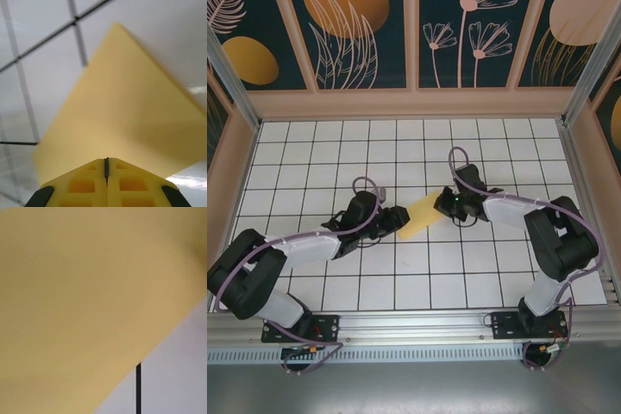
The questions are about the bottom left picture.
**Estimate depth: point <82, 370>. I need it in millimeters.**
170 millimeters

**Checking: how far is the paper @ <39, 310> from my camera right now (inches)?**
6.2 inches

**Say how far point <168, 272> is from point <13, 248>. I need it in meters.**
0.095 meters

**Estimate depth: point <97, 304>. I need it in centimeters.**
17.6 centimeters

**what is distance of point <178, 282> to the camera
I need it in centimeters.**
21.6 centimeters

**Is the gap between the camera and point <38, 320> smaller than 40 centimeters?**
Yes

